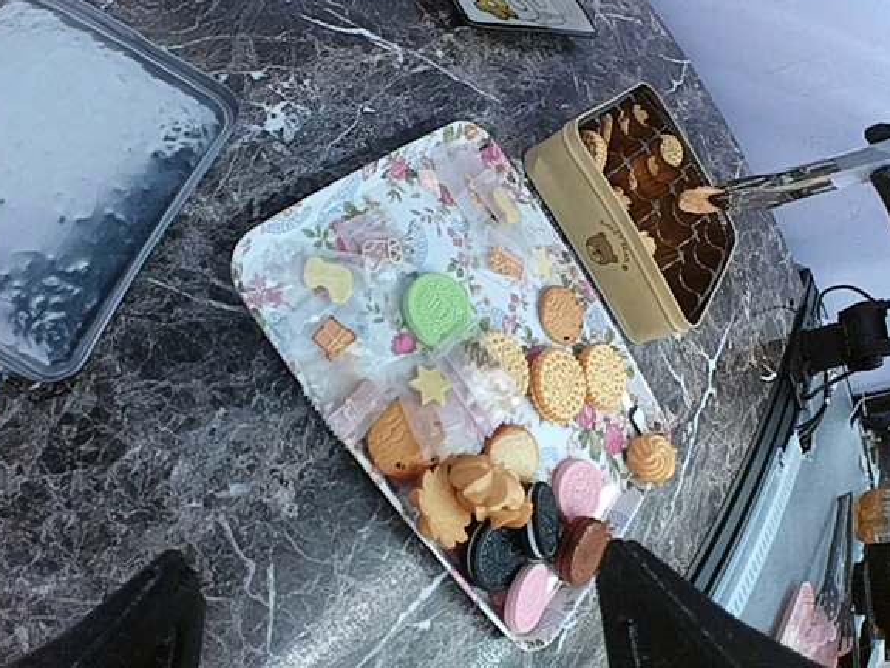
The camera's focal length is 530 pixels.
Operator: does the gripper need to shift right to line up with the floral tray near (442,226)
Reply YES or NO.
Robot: YES.
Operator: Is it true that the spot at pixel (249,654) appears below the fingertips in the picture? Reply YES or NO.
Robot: YES.
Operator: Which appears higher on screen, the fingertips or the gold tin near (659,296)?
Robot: The gold tin near (659,296).
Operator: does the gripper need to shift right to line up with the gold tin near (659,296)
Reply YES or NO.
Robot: YES.
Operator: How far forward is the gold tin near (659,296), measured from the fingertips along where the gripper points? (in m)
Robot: ~0.261 m.
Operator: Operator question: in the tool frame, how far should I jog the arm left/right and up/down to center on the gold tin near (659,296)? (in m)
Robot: 0.191 m right, then 0.054 m down.
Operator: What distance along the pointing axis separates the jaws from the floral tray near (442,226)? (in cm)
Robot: ~25.6 cm.
